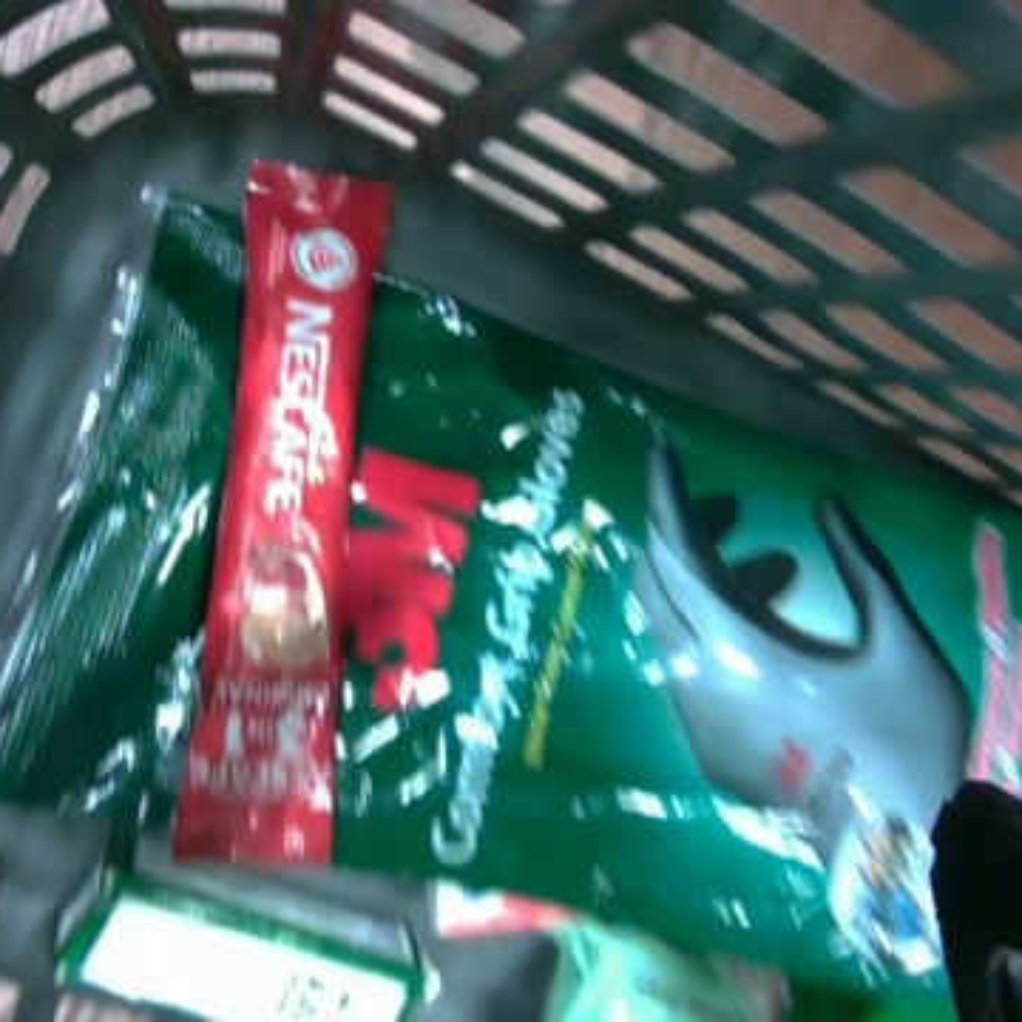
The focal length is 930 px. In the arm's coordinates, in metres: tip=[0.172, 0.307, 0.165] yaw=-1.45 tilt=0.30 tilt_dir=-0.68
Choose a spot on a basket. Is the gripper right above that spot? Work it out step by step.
Basket: pixel (963, 228)
Spot straight below the gripper: (341, 524)
Gap right in the image ≈ 0.074 m
Gap up in the image ≈ 0.064 m
Image right, in the arm's axes = (cos(yaw), sin(yaw)) = (cos(-1.45), sin(-1.45)) = (0.121, -0.993)
Image up, in the arm's axes = (-sin(yaw), cos(yaw)) = (0.993, 0.121)
Move = gap right · image right + gap up · image up = 0.074 · (0.121, -0.993) + 0.064 · (0.993, 0.121) = (0.073, -0.066) m
New position = tip + move = (0.172, 0.307) + (0.073, -0.066) = (0.245, 0.241) m
Length of the move = √(0.073² + (-0.066)²) = 0.098 m
Lined up (within 0.02 m)? 0.098 ≥ 0.02, so no
